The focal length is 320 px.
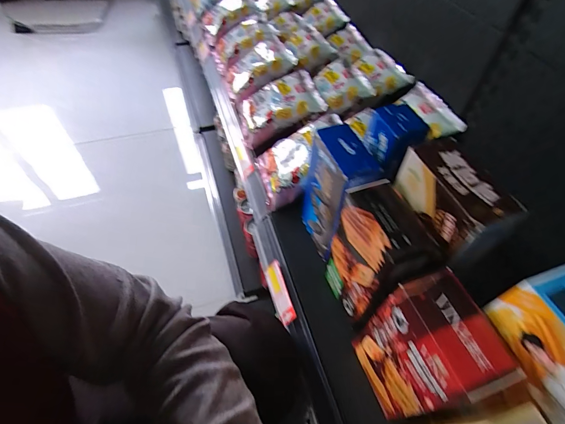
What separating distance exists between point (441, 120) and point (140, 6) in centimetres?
182.5

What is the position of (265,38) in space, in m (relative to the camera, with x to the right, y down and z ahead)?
(-0.041, -0.411, 0.745)

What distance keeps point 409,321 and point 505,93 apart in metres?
0.396

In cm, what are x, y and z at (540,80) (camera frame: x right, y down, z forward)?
(33.1, -17.0, 40.5)

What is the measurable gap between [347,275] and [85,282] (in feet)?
0.893

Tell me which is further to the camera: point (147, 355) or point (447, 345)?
point (147, 355)

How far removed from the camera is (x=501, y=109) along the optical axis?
466 mm

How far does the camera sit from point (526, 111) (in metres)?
0.427

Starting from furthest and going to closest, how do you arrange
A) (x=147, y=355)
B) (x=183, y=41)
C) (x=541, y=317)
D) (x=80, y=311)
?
(x=183, y=41), (x=147, y=355), (x=80, y=311), (x=541, y=317)

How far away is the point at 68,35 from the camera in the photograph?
1.533 meters

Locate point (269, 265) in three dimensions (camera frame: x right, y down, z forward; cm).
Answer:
(-2.0, 8.4, 49.7)

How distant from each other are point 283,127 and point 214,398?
48.5 centimetres

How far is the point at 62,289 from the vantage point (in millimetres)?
243

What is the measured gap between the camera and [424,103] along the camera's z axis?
0.593m

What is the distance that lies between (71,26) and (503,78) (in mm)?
1811

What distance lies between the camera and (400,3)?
0.921m

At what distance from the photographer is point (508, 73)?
0.455m

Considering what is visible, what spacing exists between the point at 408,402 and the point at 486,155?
14.95 inches

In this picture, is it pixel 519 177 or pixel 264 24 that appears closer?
pixel 519 177

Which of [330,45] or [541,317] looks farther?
[330,45]

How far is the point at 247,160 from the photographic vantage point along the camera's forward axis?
25.43 inches

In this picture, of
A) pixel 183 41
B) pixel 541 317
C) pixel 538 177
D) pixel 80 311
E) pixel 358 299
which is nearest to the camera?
pixel 541 317

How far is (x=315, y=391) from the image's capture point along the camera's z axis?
39.9 centimetres
